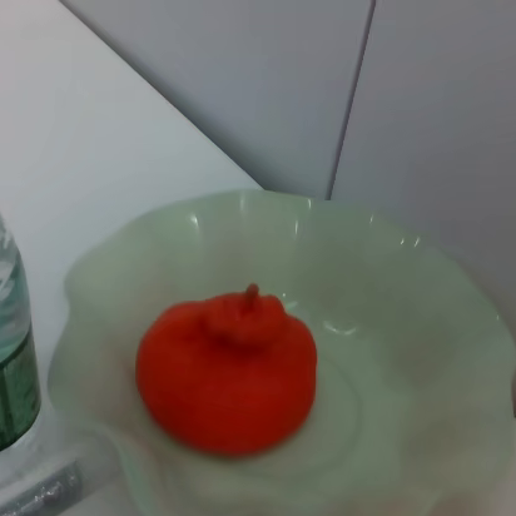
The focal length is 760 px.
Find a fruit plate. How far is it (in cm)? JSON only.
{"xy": [407, 432], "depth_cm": 37.7}
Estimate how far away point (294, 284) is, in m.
0.427
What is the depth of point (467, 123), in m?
0.378
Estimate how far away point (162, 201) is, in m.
0.493
